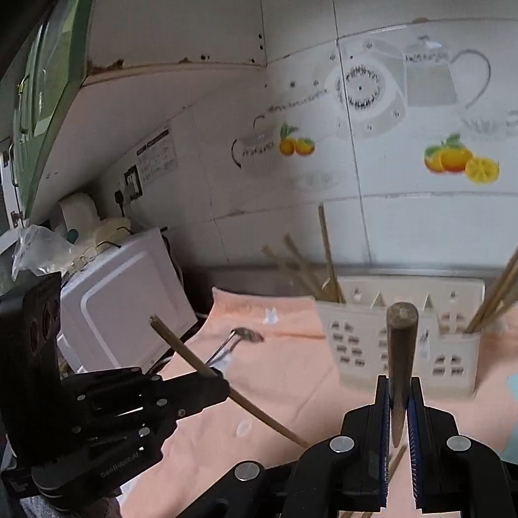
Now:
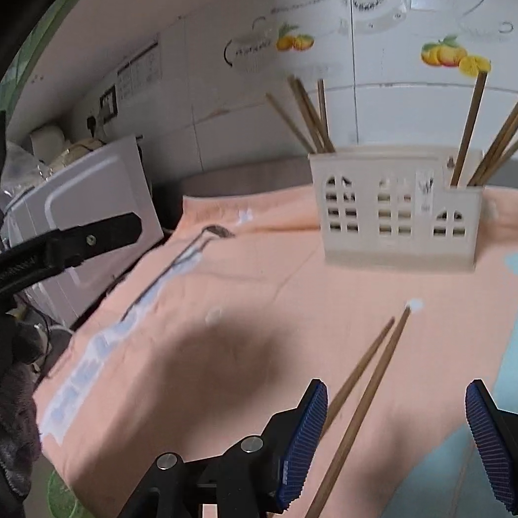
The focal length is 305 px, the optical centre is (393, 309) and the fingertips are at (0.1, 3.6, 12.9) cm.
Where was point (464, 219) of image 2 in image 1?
[462, 360]
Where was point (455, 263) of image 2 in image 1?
[455, 393]
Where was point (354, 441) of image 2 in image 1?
out of view
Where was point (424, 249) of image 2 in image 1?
[425, 383]
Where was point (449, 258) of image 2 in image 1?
[449, 390]
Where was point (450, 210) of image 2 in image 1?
[447, 354]
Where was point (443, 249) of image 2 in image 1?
[443, 383]
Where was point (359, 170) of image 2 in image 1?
[360, 319]
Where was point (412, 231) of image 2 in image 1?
[413, 370]
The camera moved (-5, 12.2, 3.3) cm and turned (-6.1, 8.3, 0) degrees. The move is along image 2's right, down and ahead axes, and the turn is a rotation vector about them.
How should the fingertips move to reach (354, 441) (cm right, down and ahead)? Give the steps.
Match in image 1: out of view, so can't triangulate
Depth ≈ 20.2 cm
Right of the camera ≈ -2.8 cm
Down from the camera ≈ 9.4 cm
Offset = (right, down, depth) - fingertips = (-2.8, 9.4, 20.2) - (0.1, 3.6, 12.9) = (-2.9, 5.8, 7.3) cm
If I closed now, would that point be between the fingertips? no
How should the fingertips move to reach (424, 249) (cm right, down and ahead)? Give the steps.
Match in image 1: (425, 383)
Lens distortion: small
With the camera's turn undone = (425, 383) rotated by (6.1, -8.3, 0) degrees = (380, 349)
Disparity in y = 349 - 249 = 100 px
Pixels from centre = 349 - 309 = 40 px
Depth = (focal length × move down - pixels from centre × move ahead) / disparity = (305 × 12.2 - 40 × 3.3) / 100 = (3721 - 132) / 100 = 3589 / 100 = 35.9 cm
Right of the camera = (x - centre x) × depth / focal length = (424 - 393) × 35.9 / 305 = 3.6 cm
Down from the camera = (y - centre y) × depth / focal length = (249 - 309) × 35.9 / 305 = -7.1 cm
Offset = (right, down, depth) - fingertips = (3.6, -7.1, 35.9) - (0.1, 3.6, 12.9) = (3.5, -10.7, 23.0) cm
If I closed now, would that point be between the fingertips? no
